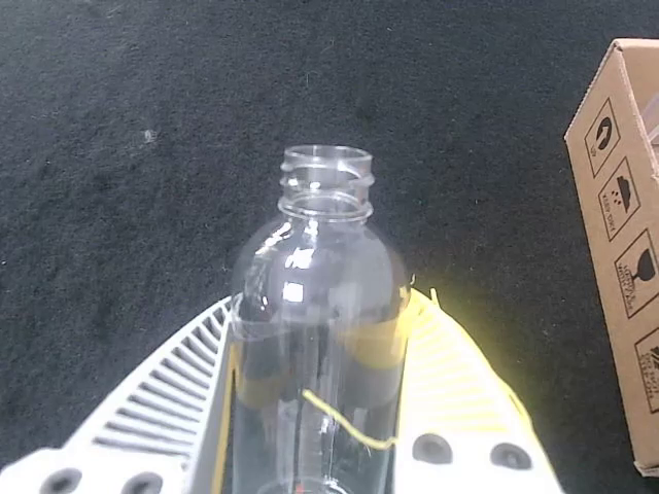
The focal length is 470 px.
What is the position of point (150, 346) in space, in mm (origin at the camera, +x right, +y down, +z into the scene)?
(-65, 41, 185)

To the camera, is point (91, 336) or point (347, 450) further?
point (91, 336)

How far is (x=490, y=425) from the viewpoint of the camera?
0.277 ft

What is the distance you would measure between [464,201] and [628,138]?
0.07 m

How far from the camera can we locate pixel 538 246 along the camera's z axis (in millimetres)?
200

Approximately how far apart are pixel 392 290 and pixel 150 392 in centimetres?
5.5

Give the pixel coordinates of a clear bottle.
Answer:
(321, 279)

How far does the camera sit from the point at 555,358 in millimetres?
173

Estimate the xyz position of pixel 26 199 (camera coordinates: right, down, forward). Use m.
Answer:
(-0.143, -0.021, 0.231)

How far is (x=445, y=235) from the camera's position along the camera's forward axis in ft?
0.68

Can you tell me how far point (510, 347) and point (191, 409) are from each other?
13.0cm

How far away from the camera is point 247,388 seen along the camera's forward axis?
0.10m

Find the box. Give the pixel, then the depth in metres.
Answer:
(623, 237), 0.169 metres

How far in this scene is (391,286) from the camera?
0.354ft

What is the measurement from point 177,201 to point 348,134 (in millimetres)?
93

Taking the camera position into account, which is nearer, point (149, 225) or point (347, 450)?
point (347, 450)

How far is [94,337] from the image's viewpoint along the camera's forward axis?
188mm

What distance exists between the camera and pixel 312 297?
10.1 cm

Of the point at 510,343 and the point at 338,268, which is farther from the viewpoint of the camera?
the point at 510,343
